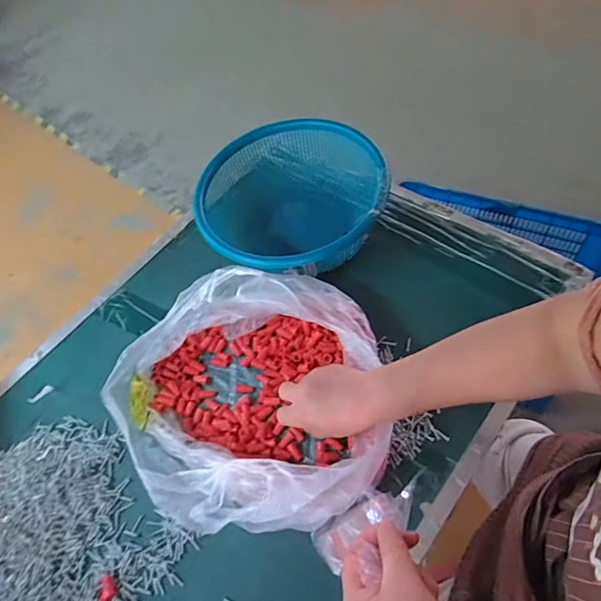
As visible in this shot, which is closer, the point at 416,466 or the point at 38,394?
the point at 416,466

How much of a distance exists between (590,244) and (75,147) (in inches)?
90.67

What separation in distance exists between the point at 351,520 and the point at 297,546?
7.2cm

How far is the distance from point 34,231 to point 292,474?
192.5 cm

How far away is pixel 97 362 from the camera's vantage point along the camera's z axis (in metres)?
0.69

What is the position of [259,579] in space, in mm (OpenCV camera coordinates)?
(-45, 312, 511)

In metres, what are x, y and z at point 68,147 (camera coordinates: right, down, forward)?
(-1.172, -0.772, 2.317)

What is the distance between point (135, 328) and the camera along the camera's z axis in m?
0.71

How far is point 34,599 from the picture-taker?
52.2 centimetres

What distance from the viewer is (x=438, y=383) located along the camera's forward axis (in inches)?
18.05

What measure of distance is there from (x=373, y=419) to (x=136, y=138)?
208.7cm

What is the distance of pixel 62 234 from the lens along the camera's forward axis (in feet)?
6.42

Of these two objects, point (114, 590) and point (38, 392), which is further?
point (38, 392)

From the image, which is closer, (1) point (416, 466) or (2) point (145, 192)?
(1) point (416, 466)

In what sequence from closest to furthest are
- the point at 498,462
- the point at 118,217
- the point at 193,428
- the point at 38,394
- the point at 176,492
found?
the point at 176,492 → the point at 193,428 → the point at 38,394 → the point at 498,462 → the point at 118,217

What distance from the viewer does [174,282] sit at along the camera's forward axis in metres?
0.76

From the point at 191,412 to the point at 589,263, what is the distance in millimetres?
1217

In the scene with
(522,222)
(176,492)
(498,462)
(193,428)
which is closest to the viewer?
(176,492)

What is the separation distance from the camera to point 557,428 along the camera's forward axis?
0.79 meters

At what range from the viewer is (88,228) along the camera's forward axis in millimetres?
1964

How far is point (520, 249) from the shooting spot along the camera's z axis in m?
0.70

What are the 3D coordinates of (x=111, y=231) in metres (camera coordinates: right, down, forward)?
(-0.817, -0.298, 1.979)

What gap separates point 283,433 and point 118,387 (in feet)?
0.72
